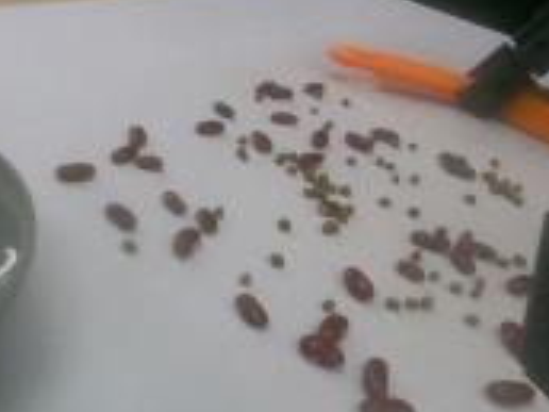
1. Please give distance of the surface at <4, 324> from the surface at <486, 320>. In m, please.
0.174 m
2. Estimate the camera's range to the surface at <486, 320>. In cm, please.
27.6 cm
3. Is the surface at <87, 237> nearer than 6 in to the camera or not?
nope
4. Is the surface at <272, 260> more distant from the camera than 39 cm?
nope
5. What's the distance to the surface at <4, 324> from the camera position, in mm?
205 mm
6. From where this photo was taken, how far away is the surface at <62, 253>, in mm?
242 mm
